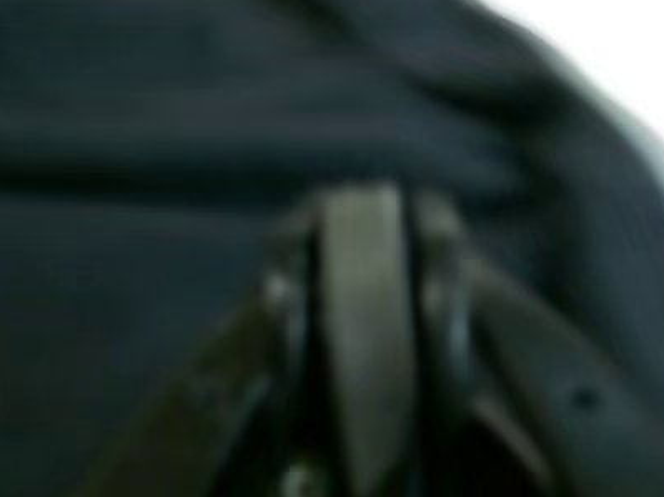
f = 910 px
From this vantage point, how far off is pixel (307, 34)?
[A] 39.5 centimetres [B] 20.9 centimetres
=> [B]
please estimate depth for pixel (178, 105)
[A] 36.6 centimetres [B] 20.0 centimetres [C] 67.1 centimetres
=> [B]
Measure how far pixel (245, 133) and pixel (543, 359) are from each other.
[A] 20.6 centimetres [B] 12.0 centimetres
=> [B]
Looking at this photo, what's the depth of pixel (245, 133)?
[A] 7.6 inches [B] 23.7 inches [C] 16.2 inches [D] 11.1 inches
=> [A]
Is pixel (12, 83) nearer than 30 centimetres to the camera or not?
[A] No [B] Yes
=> [B]
